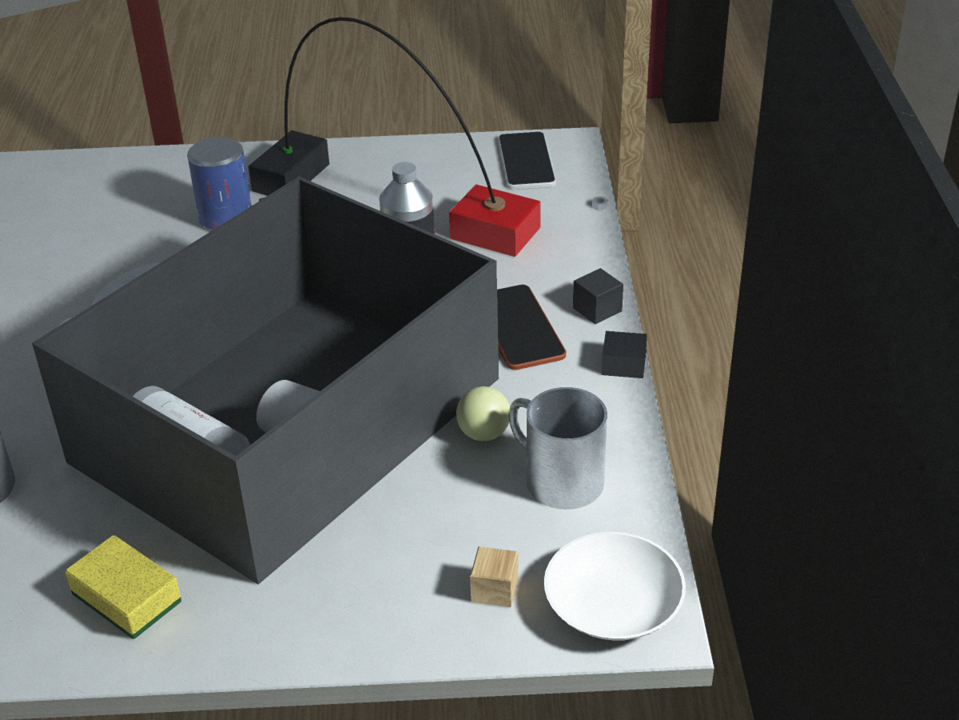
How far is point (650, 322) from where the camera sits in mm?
3205

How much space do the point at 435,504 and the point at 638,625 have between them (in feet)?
0.870

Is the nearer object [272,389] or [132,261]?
[272,389]

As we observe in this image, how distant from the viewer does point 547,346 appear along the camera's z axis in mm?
1687

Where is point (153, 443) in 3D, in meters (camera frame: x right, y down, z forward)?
(-0.324, 0.083, 1.397)

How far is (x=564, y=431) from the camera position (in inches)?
60.03

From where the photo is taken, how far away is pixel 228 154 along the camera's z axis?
1856mm

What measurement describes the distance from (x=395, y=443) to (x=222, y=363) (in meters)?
0.284

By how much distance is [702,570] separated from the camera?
2.619 meters

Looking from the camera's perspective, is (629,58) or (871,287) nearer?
(871,287)

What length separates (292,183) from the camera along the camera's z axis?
66.23 inches

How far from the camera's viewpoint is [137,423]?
4.580ft

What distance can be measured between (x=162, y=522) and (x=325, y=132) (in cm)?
255.9

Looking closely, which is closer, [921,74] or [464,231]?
[464,231]

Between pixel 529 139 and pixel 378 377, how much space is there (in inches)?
28.68

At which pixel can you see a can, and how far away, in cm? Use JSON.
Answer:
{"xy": [218, 180], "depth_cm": 185.4}

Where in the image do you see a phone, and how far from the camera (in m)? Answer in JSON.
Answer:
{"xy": [526, 161], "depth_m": 2.018}

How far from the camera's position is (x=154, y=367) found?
1610 millimetres

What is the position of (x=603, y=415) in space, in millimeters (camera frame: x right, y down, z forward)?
(129, 58, 1463)
